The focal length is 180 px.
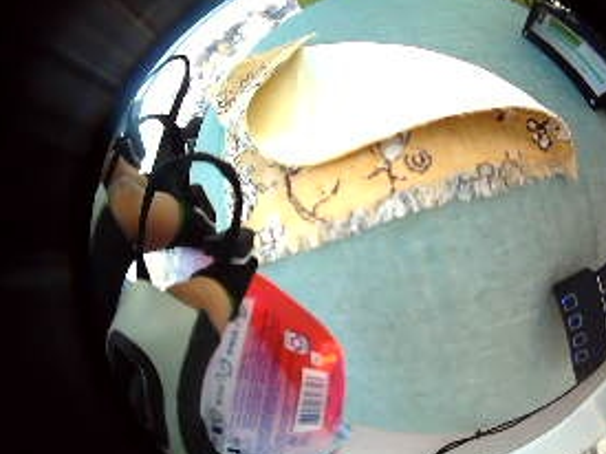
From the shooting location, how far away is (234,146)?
0.738 feet

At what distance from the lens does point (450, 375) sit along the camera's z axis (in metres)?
0.081

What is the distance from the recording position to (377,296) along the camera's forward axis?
0.123 meters

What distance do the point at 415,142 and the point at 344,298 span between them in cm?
13.5

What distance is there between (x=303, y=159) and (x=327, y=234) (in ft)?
0.210

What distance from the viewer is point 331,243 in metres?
0.146

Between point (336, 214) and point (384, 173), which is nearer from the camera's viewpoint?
point (384, 173)

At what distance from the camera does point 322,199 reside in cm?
14.6

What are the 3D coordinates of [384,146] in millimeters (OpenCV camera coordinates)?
(54, -60, 113)

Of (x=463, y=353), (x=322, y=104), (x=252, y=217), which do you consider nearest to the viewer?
(x=463, y=353)

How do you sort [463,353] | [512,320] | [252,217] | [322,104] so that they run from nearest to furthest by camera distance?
[512,320] → [463,353] → [322,104] → [252,217]

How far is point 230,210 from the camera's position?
0.230 metres

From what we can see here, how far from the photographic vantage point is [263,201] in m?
0.191

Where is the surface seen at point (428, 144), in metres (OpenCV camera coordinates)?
(0.079, -0.060, 0.093)

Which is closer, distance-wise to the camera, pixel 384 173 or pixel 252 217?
pixel 384 173

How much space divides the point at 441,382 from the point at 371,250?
5.76 inches

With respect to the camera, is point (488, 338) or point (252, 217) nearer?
point (488, 338)

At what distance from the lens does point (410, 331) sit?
0.349ft

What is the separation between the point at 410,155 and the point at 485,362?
186 mm

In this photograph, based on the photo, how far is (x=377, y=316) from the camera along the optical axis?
0.405 feet

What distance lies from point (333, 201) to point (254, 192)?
0.100 meters

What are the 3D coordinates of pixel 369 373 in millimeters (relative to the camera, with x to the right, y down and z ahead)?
(50, 146, 131)

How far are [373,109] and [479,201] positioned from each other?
0.105 meters
